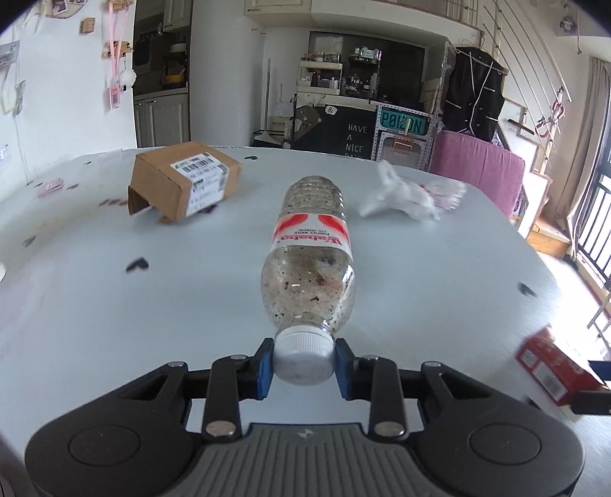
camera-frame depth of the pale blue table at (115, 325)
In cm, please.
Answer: Approx. 19.3cm
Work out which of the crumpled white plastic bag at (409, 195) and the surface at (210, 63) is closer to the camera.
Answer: The crumpled white plastic bag at (409, 195)
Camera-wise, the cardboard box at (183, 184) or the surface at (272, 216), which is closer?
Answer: The cardboard box at (183, 184)
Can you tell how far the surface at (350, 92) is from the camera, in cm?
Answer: Approx. 177.4cm
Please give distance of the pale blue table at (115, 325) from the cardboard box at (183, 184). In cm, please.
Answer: Approx. 16.6cm
